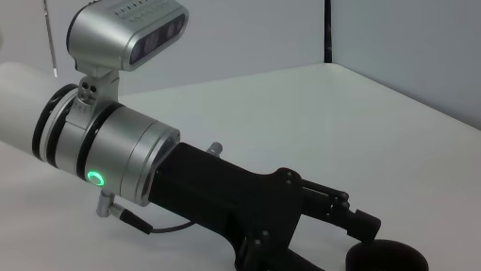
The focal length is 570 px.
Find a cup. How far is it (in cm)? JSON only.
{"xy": [387, 270], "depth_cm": 39.6}
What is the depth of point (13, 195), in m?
0.535
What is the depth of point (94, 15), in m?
0.346
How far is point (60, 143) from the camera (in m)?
0.371
